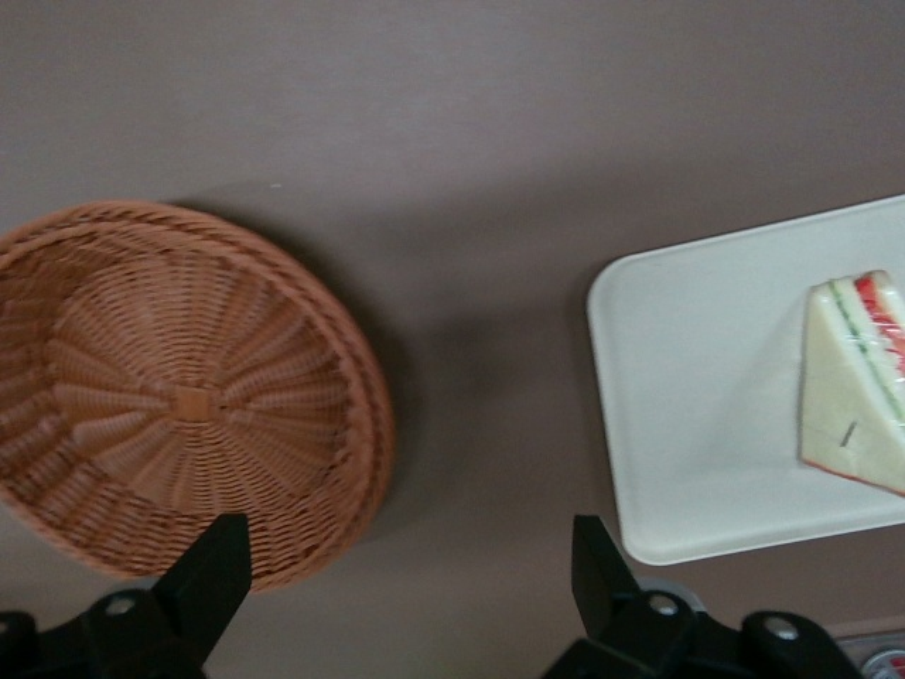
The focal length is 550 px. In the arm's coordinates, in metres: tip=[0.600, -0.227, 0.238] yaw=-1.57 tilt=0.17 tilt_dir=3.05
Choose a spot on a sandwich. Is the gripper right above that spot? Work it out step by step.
Sandwich: pixel (857, 381)
Where the gripper would land: (442, 310)
Offset right in the picture: about 0.276 m
Offset up in the picture: about -0.040 m
Picture right, in the arm's axes = (cos(yaw), sin(yaw)) = (cos(-1.57), sin(-1.57)) = (0.001, -1.000)
Picture up, in the arm's axes = (-sin(yaw), cos(yaw)) = (1.000, 0.001)
Move = offset right * picture right + offset up * picture up = 0.276 * (0.001, -1.000) + (-0.040) * (1.000, 0.001) = (-0.040, -0.276) m
Target = tip + move = (0.600, -0.227) + (-0.040, -0.276) = (0.560, -0.503) m
Distance to move = sqrt((-0.040)^2 + (-0.276)^2) = 0.279 m
Lined up (within 0.02 m)? 0.279 >= 0.02, so no
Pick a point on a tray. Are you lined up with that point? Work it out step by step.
Tray: pixel (693, 396)
Where the gripper would land: (442, 310)
Offset right in the picture: about 0.186 m
Offset up in the picture: about -0.068 m
Picture right, in the arm's axes = (cos(yaw), sin(yaw)) = (cos(-1.57), sin(-1.57)) = (0.001, -1.000)
Picture up, in the arm's axes = (-sin(yaw), cos(yaw)) = (1.000, 0.001)
Move = offset right * picture right + offset up * picture up = 0.186 * (0.001, -1.000) + (-0.068) * (1.000, 0.001) = (-0.068, -0.186) m
Target = tip + move = (0.600, -0.227) + (-0.068, -0.186) = (0.532, -0.413) m
Distance to move = sqrt((-0.068)^2 + (-0.186)^2) = 0.198 m
Lined up (within 0.02 m)? 0.198 >= 0.02, so no
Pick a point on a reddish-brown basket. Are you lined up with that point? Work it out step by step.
Reddish-brown basket: pixel (183, 396)
Where the gripper would land: (442, 310)
Offset right in the picture: about -0.187 m
Offset up in the picture: about -0.060 m
Picture right, in the arm's axes = (cos(yaw), sin(yaw)) = (cos(-1.57), sin(-1.57)) = (0.001, -1.000)
Picture up, in the arm's axes = (-sin(yaw), cos(yaw)) = (1.000, 0.001)
Move = offset right * picture right + offset up * picture up = -0.187 * (0.001, -1.000) + (-0.060) * (1.000, 0.001) = (-0.060, 0.187) m
Target = tip + move = (0.600, -0.227) + (-0.060, 0.187) = (0.540, -0.040) m
Distance to move = sqrt((-0.060)^2 + 0.187^2) = 0.196 m
Lined up (within 0.02 m)? 0.196 >= 0.02, so no
